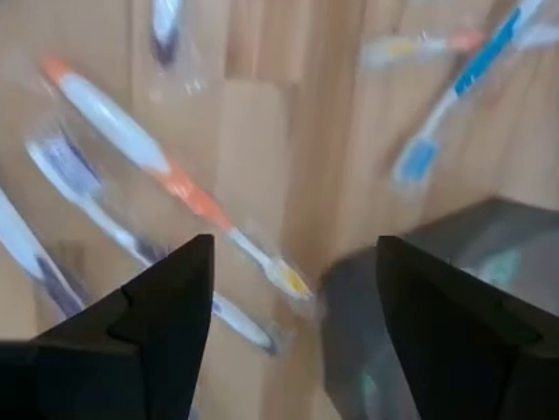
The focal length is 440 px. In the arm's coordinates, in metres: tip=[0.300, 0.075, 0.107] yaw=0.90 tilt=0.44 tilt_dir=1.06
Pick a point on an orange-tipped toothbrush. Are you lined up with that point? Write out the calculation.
Orange-tipped toothbrush: at (123, 133)
Where the gripper would land: (172, 152)
Error right in the image ≈ -0.023 m
Error up in the image ≈ 0.013 m
Image right, in the arm's axes = (cos(yaw), sin(yaw)) = (cos(0.90), sin(0.90)) = (0.622, 0.783)
Image up, in the arm's axes = (-sin(yaw), cos(yaw)) = (-0.783, 0.622)
Move = error right × image right + error up × image up = -0.023 × (0.622, 0.783) + 0.013 × (-0.783, 0.622) = (-0.024, -0.010) m
Goal = tip + move = (0.300, 0.075) + (-0.024, -0.010) = (0.276, 0.065) m
Distance to move = √((-0.024)² + (-0.010)²) = 0.026 m
Lined up (within 0.02 m)? 0.026 ≥ 0.02, so no
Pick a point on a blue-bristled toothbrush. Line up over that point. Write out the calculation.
Blue-bristled toothbrush: at (412, 168)
Where the gripper would land: (172, 152)
Error right in the image ≈ 0.147 m
Error up in the image ≈ -0.023 m
Image right, in the arm's axes = (cos(yaw), sin(yaw)) = (cos(0.90), sin(0.90)) = (0.622, 0.783)
Image up, in the arm's axes = (-sin(yaw), cos(yaw)) = (-0.783, 0.622)
Move = error right × image right + error up × image up = 0.147 × (0.622, 0.783) + (-0.023) × (-0.783, 0.622) = (0.109, 0.101) m
Goal = tip + move = (0.300, 0.075) + (0.109, 0.101) = (0.409, 0.176) m
Distance to move = √(0.109² + 0.101²) = 0.149 m
Lined up already (within 0.02 m)? 0.149 ≥ 0.02, so no
